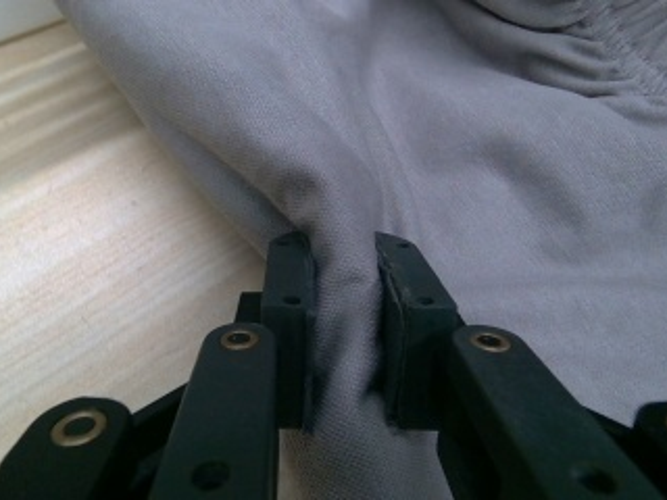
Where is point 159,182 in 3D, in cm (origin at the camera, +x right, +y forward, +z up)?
(-5.6, 14.0, 2.2)

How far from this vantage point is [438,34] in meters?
0.17

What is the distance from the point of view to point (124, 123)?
146mm

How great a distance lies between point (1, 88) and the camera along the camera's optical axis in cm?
14.1

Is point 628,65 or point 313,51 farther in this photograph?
point 628,65

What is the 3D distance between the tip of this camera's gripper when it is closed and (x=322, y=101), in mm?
45

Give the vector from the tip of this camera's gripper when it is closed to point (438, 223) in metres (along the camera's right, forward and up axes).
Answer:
(0.029, 0.023, 0.014)

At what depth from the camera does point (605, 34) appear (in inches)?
6.70

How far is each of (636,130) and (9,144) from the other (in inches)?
8.25

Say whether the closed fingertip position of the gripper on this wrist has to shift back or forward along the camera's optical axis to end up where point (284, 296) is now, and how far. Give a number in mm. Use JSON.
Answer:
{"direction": "back", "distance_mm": 35}

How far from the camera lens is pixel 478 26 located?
169 millimetres

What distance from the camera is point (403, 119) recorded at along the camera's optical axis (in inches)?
5.99

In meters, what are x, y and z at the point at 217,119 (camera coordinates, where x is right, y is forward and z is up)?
(-0.024, 0.093, 0.027)

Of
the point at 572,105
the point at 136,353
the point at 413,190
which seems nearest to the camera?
the point at 136,353

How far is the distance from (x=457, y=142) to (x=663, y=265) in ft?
0.25

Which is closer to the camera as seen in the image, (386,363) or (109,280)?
(386,363)

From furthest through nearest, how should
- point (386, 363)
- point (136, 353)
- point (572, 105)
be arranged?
point (572, 105)
point (136, 353)
point (386, 363)

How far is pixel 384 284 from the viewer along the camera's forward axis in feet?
0.30

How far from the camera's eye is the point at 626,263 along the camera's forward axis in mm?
148

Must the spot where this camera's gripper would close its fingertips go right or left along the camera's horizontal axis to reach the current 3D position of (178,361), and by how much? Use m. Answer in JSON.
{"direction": "left", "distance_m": 0.045}

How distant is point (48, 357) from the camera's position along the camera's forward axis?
0.370 feet

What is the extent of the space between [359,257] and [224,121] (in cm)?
4.0

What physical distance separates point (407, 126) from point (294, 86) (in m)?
0.05

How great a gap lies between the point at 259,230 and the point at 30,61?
116 mm

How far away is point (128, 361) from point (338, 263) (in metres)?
0.07

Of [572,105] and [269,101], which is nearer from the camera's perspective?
[269,101]

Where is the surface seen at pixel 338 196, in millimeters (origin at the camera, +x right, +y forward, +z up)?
(1, 96, 11)
